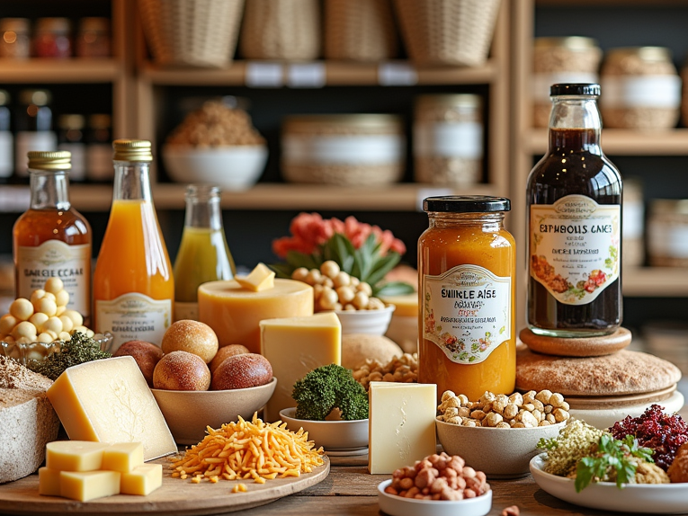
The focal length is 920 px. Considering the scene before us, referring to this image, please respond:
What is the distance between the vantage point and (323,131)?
2.49 m

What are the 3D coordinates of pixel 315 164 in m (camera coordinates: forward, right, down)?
(2.52, -0.08, -0.26)

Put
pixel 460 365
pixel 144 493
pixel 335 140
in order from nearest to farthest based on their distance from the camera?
1. pixel 144 493
2. pixel 460 365
3. pixel 335 140

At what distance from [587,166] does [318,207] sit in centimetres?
157

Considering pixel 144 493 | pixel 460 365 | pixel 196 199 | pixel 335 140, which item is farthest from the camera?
pixel 335 140

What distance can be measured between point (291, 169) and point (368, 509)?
1751 mm

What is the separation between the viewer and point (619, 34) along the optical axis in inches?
113

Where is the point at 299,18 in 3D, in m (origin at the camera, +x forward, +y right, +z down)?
(2.48, -0.12, -0.65)

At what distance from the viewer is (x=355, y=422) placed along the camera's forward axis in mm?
1046

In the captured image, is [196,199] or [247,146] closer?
[196,199]

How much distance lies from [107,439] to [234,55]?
80.7 inches

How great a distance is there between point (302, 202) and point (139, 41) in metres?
0.65

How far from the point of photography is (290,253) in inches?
56.0

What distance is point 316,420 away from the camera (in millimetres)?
1048

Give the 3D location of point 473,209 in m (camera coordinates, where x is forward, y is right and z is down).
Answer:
(1.01, 0.14, -0.05)

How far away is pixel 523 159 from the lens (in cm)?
258

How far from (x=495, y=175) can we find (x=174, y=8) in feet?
3.23

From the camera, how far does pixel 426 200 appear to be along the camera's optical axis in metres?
1.04

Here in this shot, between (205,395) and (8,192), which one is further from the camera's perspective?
(8,192)

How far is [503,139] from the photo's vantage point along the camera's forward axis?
257 centimetres

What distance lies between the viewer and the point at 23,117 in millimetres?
2597

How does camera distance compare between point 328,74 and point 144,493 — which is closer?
point 144,493

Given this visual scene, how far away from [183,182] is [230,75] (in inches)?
12.9
